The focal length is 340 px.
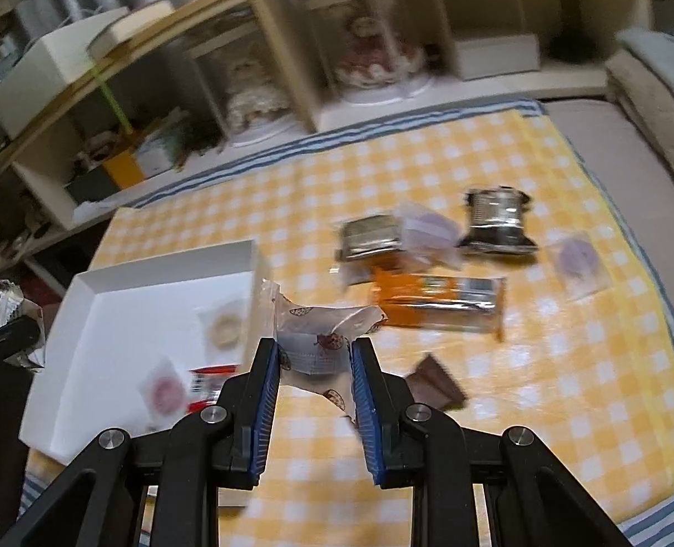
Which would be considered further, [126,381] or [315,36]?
[315,36]

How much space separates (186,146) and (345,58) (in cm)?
40.0

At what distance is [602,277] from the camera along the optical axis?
0.257 m

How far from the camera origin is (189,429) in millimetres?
69

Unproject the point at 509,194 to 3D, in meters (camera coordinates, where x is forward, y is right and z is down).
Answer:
(0.319, 0.181, -0.080)

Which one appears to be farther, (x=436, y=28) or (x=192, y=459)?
(x=436, y=28)

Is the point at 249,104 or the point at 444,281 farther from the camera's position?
the point at 249,104

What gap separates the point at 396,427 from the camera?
2.98 inches

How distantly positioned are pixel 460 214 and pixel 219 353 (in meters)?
0.301

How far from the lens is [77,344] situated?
393mm

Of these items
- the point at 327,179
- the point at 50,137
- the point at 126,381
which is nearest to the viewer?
the point at 126,381

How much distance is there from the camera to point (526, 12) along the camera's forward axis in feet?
1.418

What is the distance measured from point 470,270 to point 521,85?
393 mm

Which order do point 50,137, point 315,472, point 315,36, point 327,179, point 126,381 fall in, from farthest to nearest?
point 50,137
point 315,36
point 327,179
point 126,381
point 315,472

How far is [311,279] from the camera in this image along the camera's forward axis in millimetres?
370

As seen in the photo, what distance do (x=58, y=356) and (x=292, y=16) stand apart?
25.55 inches

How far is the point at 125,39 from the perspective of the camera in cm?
36.1

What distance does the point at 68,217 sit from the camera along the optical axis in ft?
2.246

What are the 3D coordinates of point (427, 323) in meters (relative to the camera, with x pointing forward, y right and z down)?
(0.301, 0.082, 0.045)

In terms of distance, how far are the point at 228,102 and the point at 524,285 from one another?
0.561 metres

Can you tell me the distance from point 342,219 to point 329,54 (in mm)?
360

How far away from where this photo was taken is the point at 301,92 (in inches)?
18.68

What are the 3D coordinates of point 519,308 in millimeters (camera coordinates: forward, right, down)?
(286, 169, 33)
